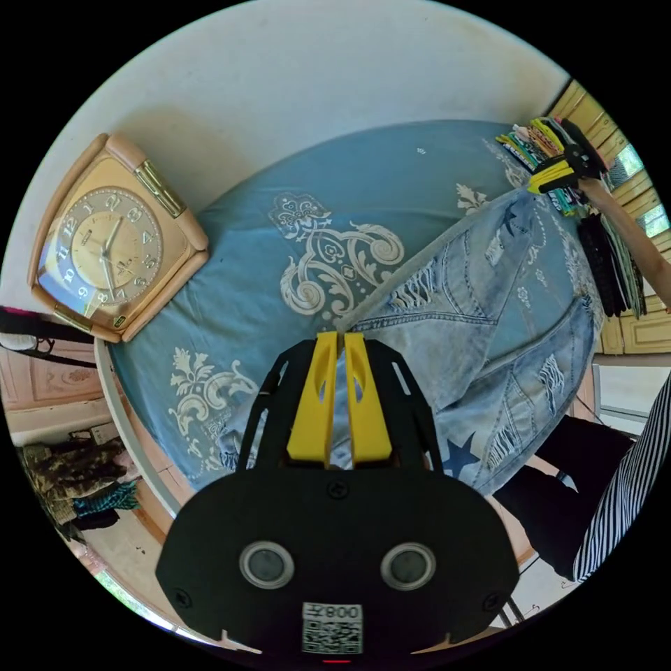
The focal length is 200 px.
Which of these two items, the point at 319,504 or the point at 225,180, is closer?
the point at 319,504

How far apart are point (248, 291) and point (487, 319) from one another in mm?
452

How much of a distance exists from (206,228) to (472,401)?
0.639 metres

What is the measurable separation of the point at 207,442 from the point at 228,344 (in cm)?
21.0

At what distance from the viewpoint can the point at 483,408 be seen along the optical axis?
0.298 meters

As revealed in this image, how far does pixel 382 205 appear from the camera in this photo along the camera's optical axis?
1.055 ft

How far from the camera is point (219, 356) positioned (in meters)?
0.314

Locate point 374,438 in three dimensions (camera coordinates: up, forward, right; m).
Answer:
(-0.036, 0.066, 0.013)

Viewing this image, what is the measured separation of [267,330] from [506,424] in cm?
50.6

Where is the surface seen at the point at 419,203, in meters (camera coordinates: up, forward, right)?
(0.281, 0.322, 0.164)

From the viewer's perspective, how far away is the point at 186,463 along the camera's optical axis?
0.304 m

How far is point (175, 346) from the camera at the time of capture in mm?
314

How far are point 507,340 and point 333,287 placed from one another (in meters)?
0.369

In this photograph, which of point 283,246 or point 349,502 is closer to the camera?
point 349,502

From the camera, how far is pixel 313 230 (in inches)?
12.62

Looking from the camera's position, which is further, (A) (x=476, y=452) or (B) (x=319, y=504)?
(A) (x=476, y=452)

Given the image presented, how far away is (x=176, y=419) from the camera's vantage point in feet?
1.015

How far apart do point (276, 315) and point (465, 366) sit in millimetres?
345

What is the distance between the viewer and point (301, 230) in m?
0.320

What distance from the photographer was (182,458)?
1.001 feet

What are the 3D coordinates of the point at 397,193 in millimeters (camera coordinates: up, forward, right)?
(299, 322, 118)
